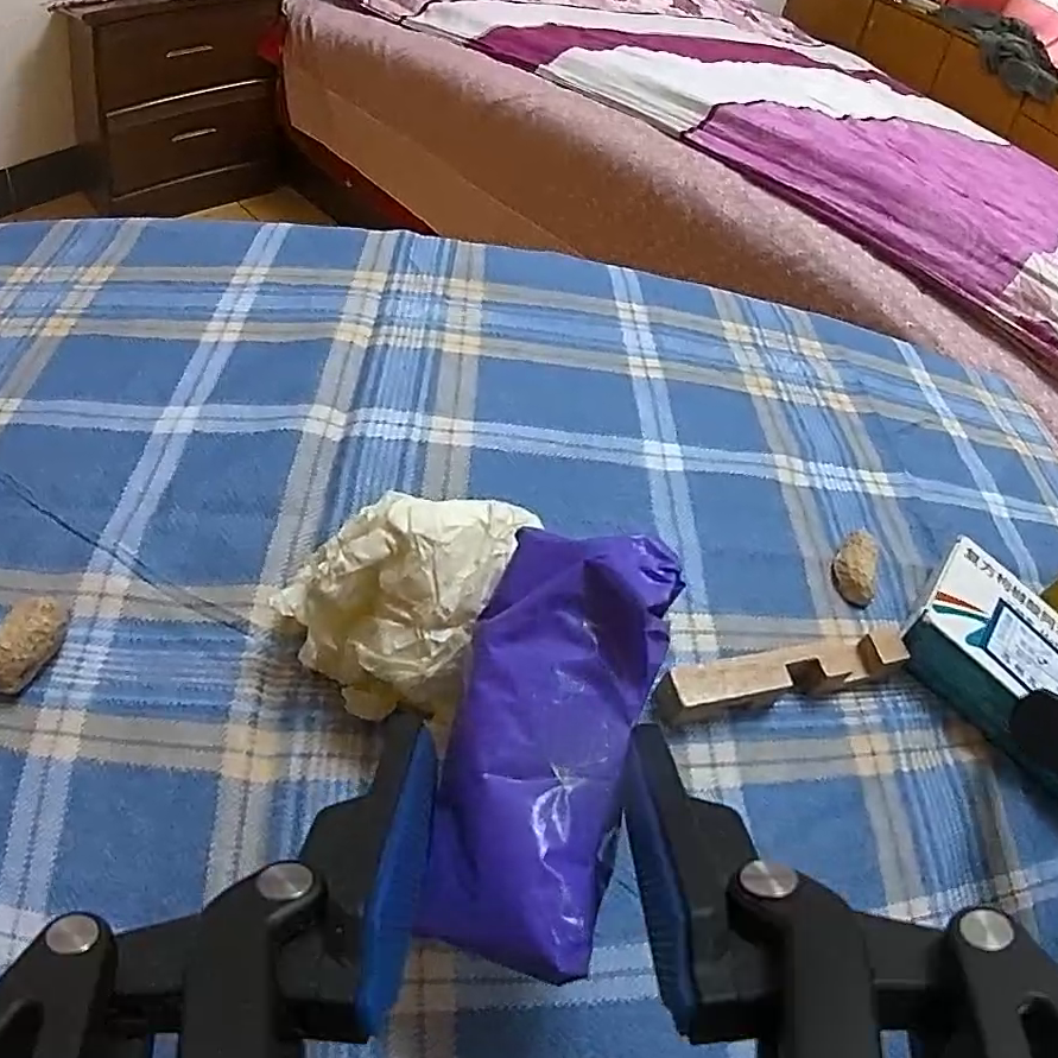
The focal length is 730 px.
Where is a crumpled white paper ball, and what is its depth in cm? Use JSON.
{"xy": [397, 595], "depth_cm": 13.4}
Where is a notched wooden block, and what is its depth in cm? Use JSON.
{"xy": [783, 679], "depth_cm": 17.1}
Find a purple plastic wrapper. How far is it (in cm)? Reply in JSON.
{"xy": [551, 734], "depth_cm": 11.1}
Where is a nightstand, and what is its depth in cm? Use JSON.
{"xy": [178, 87], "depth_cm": 111.1}
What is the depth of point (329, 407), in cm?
21.4
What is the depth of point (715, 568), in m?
0.204
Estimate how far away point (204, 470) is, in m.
0.189
